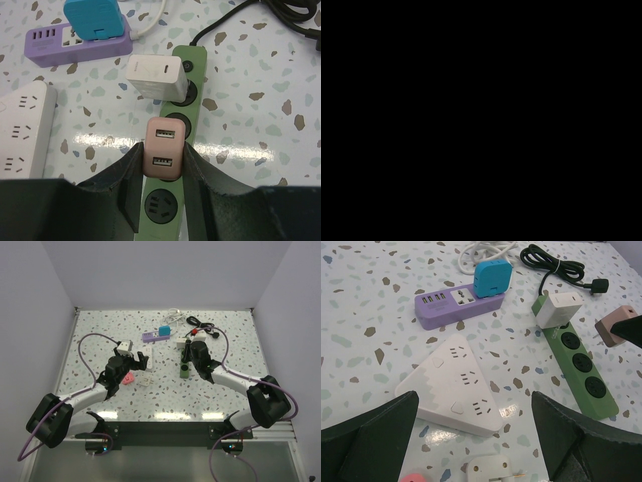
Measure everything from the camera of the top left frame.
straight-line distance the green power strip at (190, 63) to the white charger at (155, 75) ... 7.6 cm
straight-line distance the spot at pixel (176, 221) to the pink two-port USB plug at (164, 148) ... 12.3 cm
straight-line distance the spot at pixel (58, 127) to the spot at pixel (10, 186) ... 28.3 cm
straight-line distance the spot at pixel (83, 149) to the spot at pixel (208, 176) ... 23.0 cm
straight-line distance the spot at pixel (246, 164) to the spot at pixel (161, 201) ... 11.3 cm
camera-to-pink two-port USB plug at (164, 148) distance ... 12.5 cm
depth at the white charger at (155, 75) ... 19.1 cm
